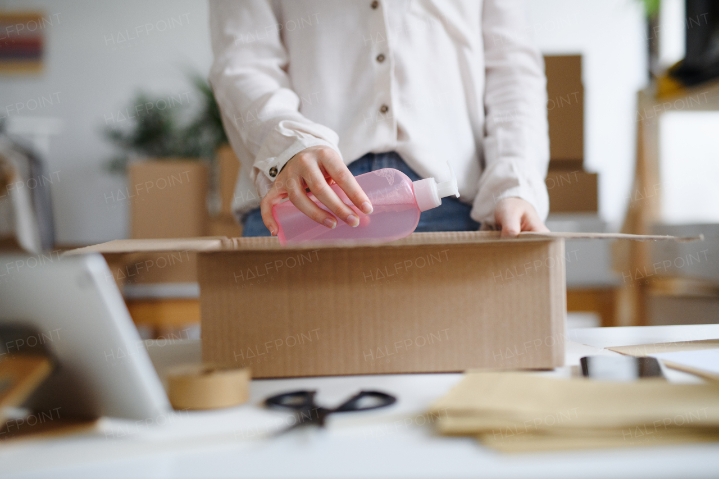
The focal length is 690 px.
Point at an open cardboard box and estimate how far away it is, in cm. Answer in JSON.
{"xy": [379, 301], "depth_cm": 66.1}
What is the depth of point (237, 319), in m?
0.662
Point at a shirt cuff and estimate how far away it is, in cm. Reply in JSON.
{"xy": [280, 161], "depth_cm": 76.3}
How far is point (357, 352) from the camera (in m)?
0.661
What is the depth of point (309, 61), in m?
0.924
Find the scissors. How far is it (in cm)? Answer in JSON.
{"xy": [319, 412], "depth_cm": 52.8}
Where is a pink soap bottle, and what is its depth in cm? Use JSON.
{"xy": [384, 215], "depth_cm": 69.7}
